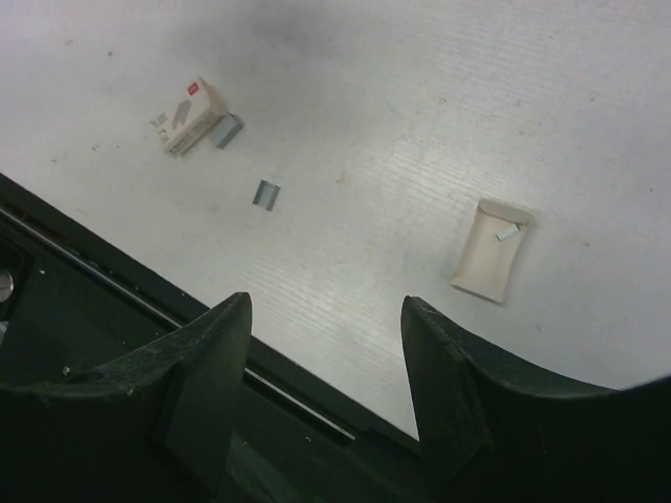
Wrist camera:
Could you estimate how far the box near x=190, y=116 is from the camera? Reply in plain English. Relative to the camera, the box near x=190, y=116 sits at a depth of 11.6 inches.
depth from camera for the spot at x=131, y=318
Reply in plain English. Looking through the camera, the spot at x=131, y=318 is about 13.0 inches away.
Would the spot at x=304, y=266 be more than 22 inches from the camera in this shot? No
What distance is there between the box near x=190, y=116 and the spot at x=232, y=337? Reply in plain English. The spot at x=232, y=337 lies at a distance from the box near x=190, y=116 of about 8.8 inches.
